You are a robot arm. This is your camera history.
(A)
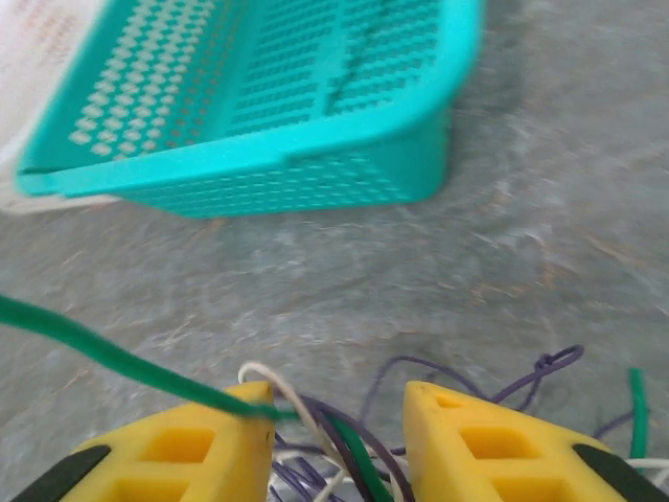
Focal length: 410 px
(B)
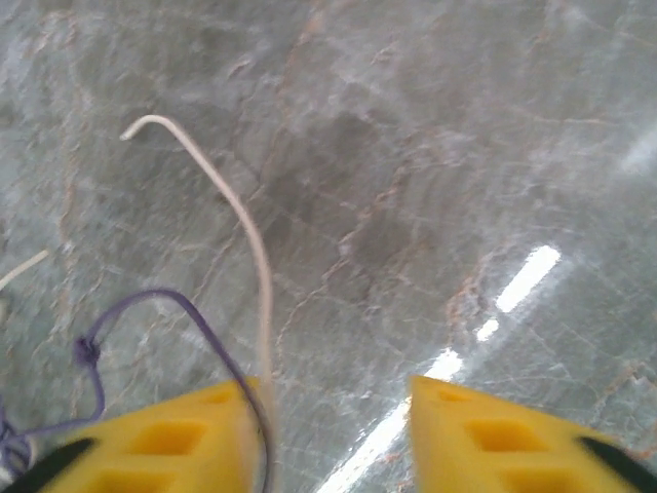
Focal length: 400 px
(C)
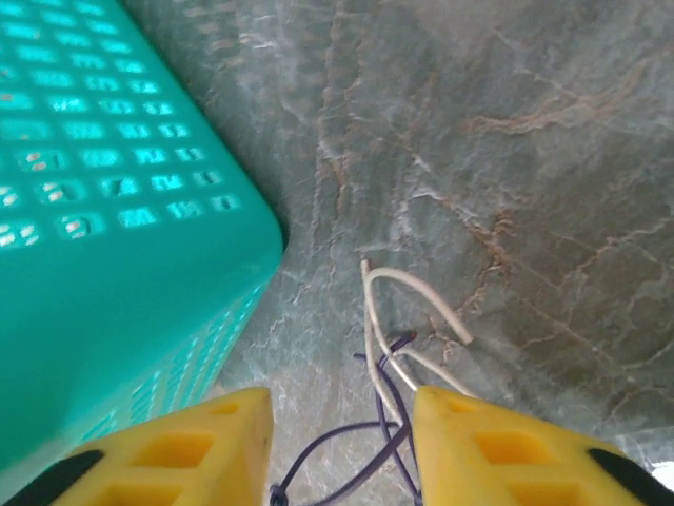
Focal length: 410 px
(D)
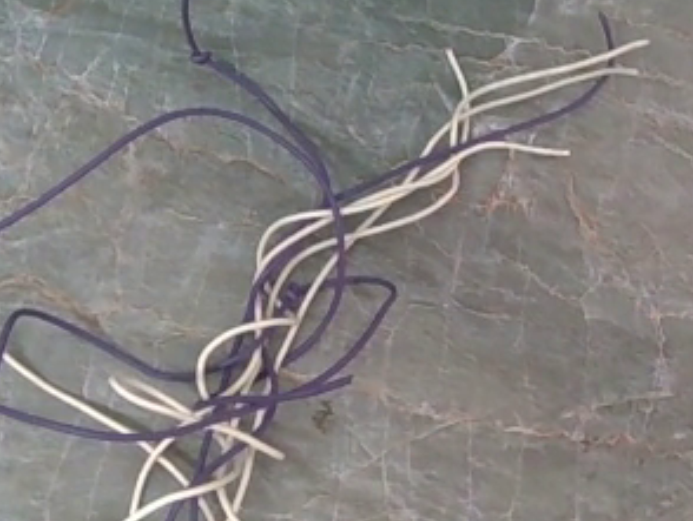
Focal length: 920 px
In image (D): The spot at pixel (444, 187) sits 28 centimeters from the camera.
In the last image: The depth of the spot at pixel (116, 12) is 28 centimeters.
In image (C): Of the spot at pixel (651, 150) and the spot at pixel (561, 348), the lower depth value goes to the spot at pixel (651, 150).
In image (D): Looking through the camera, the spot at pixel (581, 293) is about 28 centimeters away.
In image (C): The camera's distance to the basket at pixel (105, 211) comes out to 10 centimeters.
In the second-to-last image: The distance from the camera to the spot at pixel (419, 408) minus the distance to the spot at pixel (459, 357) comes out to -2 centimeters.
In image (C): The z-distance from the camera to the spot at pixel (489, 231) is 9 centimeters.
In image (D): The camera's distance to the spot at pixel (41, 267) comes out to 26 centimeters.
